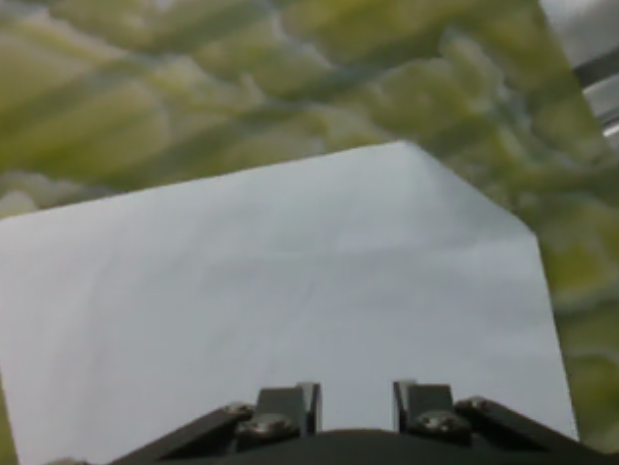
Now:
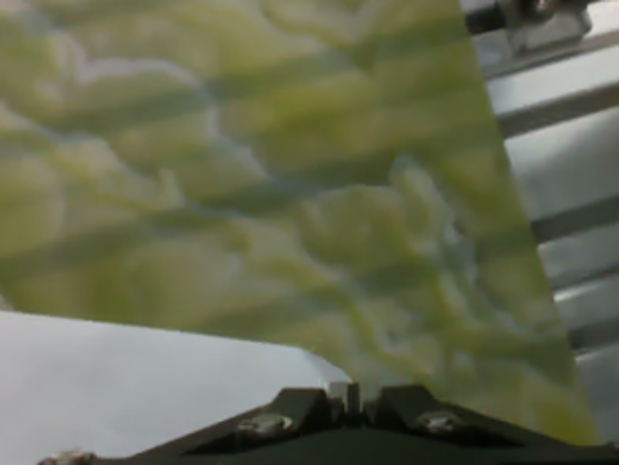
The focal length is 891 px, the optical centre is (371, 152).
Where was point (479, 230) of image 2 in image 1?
[528, 84]
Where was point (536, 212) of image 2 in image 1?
[578, 59]
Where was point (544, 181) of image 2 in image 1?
[585, 28]
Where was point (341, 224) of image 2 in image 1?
[403, 97]
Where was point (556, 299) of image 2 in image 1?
[606, 134]
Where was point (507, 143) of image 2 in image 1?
[542, 0]
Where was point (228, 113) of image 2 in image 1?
[289, 16]
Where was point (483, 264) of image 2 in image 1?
[535, 113]
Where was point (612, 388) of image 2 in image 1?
out of view
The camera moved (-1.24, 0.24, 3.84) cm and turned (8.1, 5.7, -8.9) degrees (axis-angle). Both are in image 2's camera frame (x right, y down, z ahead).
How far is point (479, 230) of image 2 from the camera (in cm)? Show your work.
In image 1: (528, 84)
Lens distortion: small
With the camera's turn undone = (528, 84) rotated by (-8.1, -5.7, 8.9) degrees = (437, 228)
Disparity in x = 437 - 479 = -42 px
Pixels from centre = 437 - 371 = 66 px
Depth = (focal length · move right - pixels from centre · move ahead) / disparity = (891 · (-1.24) - 66 · 3.84) / (-42) = (-1104.84 - 253.44) / (-42) = -1358.28 / (-42) = 32.3 cm
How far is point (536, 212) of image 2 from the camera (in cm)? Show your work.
In image 1: (578, 59)
Lens distortion: small
With the camera's turn undone = (578, 59) rotated by (-8.1, -5.7, 8.9) degrees = (488, 211)
Disparity in x = 488 - 536 = -48 px
Pixels from centre = 488 - 371 = 117 px
Depth = (focal length · move right - pixels from centre · move ahead) / disparity = (891 · (-1.24) - 117 · 3.84) / (-48) = (-1104.84 - 449.28) / (-48) = -1554.12 / (-48) = 32.4 cm
